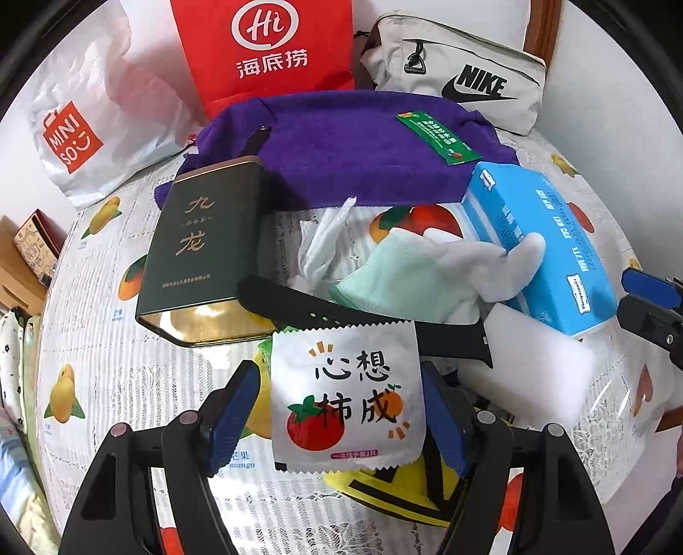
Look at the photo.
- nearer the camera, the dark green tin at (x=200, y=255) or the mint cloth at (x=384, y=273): the dark green tin
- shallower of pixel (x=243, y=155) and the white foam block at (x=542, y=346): the white foam block at (x=542, y=346)
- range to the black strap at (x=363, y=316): 129 mm
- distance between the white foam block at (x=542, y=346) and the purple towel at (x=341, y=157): 247 mm
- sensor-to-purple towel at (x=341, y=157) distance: 249 mm
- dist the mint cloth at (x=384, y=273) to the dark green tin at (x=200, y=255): 109 mm
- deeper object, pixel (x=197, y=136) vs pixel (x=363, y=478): pixel (x=197, y=136)
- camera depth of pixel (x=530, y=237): 124 mm
